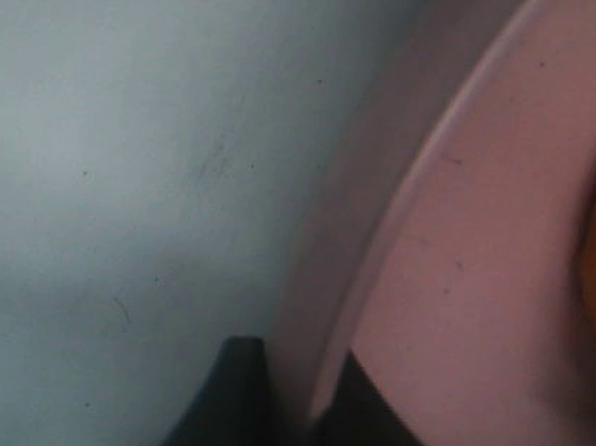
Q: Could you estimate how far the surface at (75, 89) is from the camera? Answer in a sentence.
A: Relative to the camera, the surface at (75, 89) sits at a depth of 193 millimeters.
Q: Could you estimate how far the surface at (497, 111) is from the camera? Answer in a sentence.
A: Relative to the camera, the surface at (497, 111) sits at a depth of 117 millimeters.
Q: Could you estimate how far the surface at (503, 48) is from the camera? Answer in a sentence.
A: Relative to the camera, the surface at (503, 48) sits at a depth of 80 millimeters.
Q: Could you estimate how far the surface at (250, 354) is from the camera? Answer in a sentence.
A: Relative to the camera, the surface at (250, 354) sits at a depth of 107 millimeters.
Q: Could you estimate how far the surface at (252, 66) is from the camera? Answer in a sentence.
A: Relative to the camera, the surface at (252, 66) sits at a depth of 220 millimeters.
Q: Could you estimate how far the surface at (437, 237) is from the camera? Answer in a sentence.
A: Relative to the camera, the surface at (437, 237) sits at a depth of 121 millimeters.
